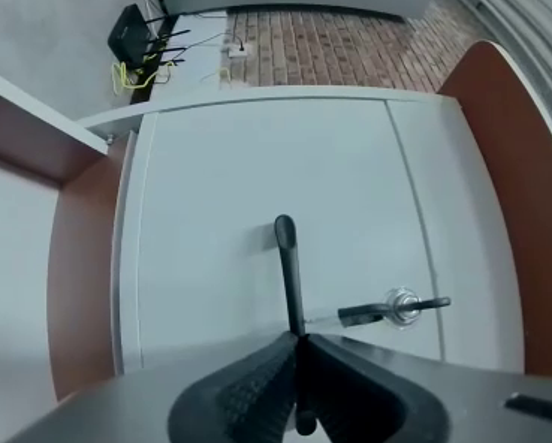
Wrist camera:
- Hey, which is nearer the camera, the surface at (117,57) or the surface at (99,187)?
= surface at (99,187)
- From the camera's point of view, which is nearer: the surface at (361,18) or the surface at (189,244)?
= surface at (189,244)
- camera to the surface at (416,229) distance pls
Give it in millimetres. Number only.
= 125
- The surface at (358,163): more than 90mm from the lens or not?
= Yes.
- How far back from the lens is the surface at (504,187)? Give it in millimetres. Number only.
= 121
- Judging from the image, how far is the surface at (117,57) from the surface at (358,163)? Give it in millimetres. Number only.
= 999
